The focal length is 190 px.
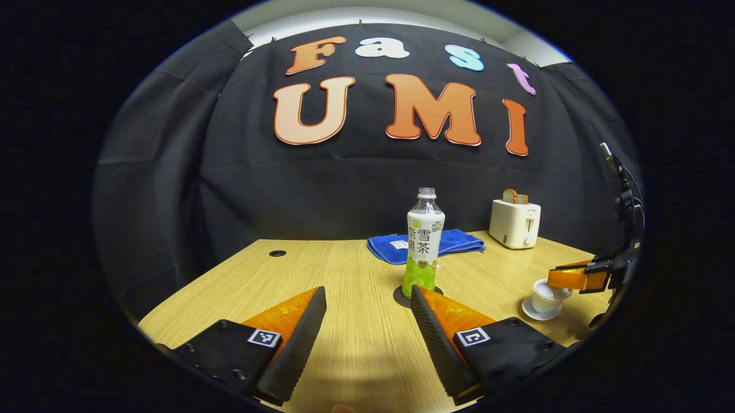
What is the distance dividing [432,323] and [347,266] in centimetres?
31.1

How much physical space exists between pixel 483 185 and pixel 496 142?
182 mm

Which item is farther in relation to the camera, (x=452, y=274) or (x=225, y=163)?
(x=225, y=163)

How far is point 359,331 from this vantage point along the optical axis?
7.12 inches

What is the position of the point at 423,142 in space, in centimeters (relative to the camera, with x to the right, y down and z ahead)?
(16.0, -20.7, 48.3)

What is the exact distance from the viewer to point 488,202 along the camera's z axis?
53.0 cm

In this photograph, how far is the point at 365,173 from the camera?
0.510 m

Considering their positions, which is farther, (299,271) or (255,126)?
(255,126)

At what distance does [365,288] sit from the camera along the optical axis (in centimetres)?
28.7

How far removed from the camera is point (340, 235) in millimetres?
557

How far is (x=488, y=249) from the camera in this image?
0.403 m

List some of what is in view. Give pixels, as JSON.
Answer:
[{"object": "dark round coaster", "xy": [400, 295]}, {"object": "white teacup", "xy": [544, 290]}, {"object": "clear green-labelled water bottle", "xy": [425, 244]}]

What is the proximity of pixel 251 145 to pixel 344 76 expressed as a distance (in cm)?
39.2

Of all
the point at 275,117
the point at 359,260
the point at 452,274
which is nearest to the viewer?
the point at 452,274

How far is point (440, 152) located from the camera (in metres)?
0.489

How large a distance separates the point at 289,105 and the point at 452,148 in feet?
1.720

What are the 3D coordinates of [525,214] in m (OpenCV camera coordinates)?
(0.394, 0.021, 0.338)

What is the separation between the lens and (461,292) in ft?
0.804
